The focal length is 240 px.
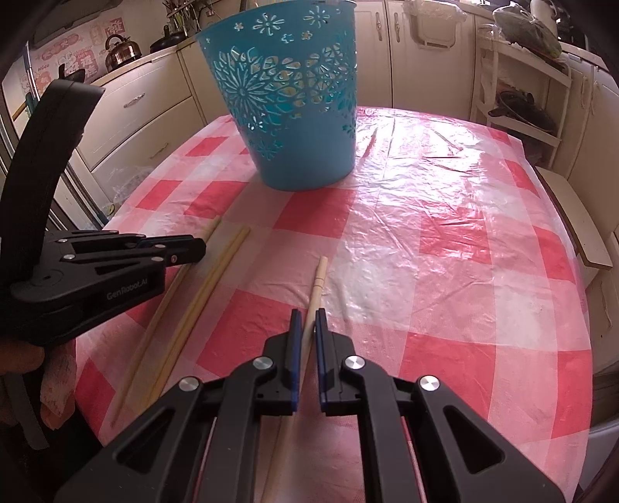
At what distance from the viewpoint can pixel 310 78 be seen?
12.2 cm

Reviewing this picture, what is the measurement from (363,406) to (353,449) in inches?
1.93

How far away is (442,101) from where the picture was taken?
744 mm

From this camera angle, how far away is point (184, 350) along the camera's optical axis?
0.421 ft

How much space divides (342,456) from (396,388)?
0.163ft

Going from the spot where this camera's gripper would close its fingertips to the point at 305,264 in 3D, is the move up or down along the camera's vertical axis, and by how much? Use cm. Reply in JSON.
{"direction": "up", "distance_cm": 3.3}

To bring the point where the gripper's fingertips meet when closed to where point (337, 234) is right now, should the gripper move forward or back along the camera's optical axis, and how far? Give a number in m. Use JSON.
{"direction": "forward", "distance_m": 0.038}

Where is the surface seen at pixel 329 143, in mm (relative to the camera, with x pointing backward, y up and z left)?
(-172, 91, -16)

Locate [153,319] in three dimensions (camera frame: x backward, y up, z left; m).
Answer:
(-0.145, -0.044, 0.116)

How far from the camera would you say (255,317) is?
0.450 ft

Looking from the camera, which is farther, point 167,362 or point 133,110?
point 133,110

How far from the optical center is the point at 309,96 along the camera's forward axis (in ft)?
0.436

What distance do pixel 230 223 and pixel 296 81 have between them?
125 mm

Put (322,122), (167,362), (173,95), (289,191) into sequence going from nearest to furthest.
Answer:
(167,362) → (322,122) → (289,191) → (173,95)

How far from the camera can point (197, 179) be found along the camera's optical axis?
255 mm

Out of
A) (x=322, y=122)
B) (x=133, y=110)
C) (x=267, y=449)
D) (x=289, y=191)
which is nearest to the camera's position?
(x=267, y=449)

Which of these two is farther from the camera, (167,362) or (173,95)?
(173,95)

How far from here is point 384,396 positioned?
2.39 inches

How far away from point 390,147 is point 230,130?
26.0 cm

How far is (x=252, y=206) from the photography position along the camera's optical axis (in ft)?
0.666

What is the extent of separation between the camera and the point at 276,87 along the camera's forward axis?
0.124 metres

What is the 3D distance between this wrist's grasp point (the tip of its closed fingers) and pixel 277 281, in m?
0.038

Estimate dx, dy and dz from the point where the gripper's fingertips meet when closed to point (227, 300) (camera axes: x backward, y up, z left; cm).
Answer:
(-1.8, 0.9, 5.5)

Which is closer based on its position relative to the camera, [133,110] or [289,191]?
[289,191]

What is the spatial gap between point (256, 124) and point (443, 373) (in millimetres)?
200

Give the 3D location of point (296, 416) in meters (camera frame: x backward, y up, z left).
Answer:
(-0.098, -0.077, 0.006)

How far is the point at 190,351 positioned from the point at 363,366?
0.108m
